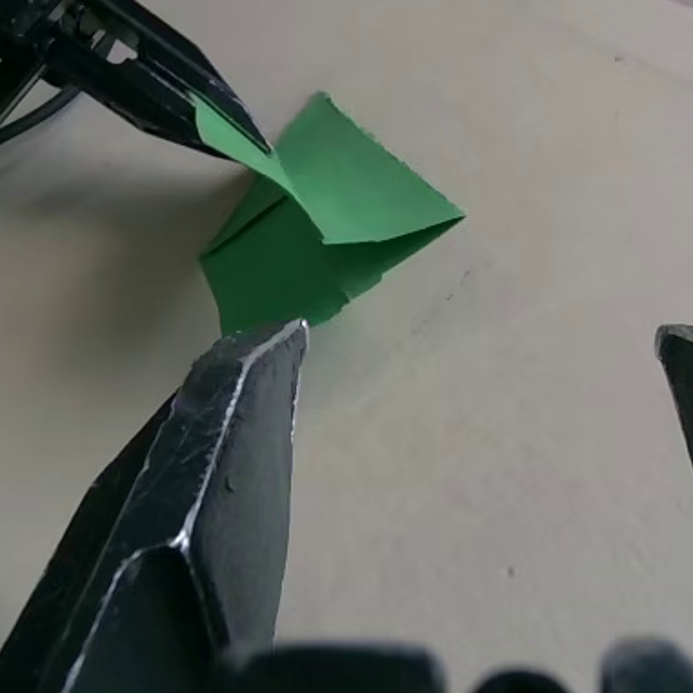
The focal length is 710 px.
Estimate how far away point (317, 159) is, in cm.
24.6
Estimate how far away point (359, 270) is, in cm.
19.7
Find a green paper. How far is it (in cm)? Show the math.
Position in the image: (337, 211)
Endpoints: (234, 215), (450, 202)
Size in pixels = √((450 − 234)² + (215 − 202)²) = 216 px
True size ≈ 7.2 cm
Distance from the camera = focal length × true size ÷ size in pixels = 710 × 7.2 ÷ 216 = 23.7 cm
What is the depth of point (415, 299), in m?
0.211
